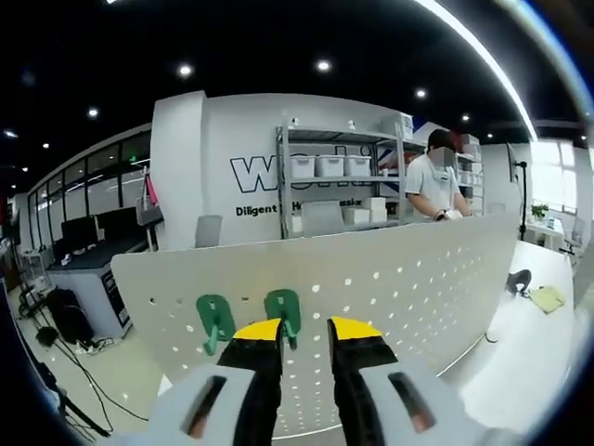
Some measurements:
In the real scene, the surface at <179, 207> and the white perforated mounting plate @ <390, 279> are separated by 2394 mm, point to point.
In the real scene, the surface at <326, 327> and the surface at <305, 161> are separated by 2005 mm, point to point.
In the real scene, the surface at <346, 175> and the surface at <278, 243> are separated by 2175 mm, point to point.
In the real scene, the surface at <144, 242> and the surface at <356, 369> are separated by 2551 mm, point to point.
From the camera's viewpoint, the closer of the white perforated mounting plate @ <390, 279> and the surface at <346, 175> is the white perforated mounting plate @ <390, 279>.
Measured from the camera, the farther of the surface at <305, 161> and the surface at <278, 243> is the surface at <305, 161>.
As for the surface at <326, 327> and the surface at <144, 242>, the farther away is the surface at <144, 242>.
The surface at <179, 207> sits 1982 mm from the camera.
